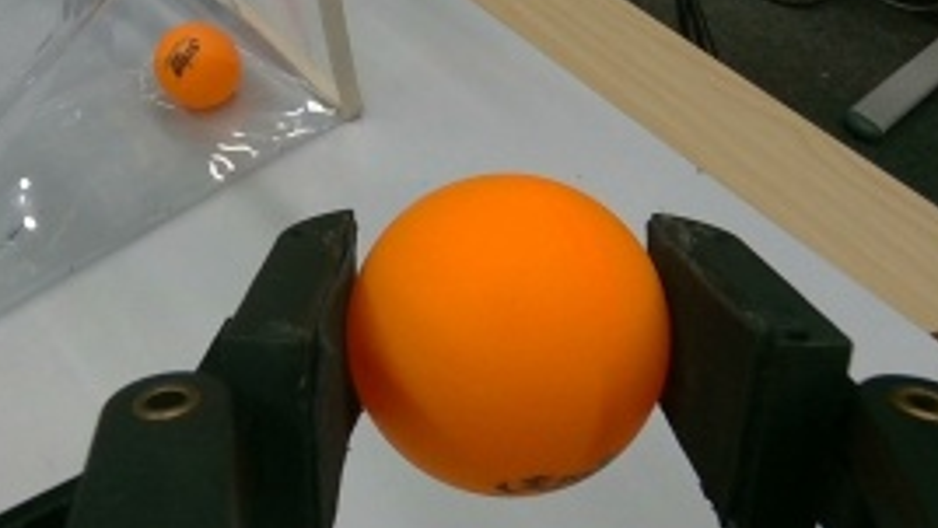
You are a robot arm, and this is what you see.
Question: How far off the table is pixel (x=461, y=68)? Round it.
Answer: Roughly 0 centimeters

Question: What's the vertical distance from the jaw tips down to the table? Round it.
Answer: Roughly 18 centimeters

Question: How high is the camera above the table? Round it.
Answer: Roughly 27 centimeters

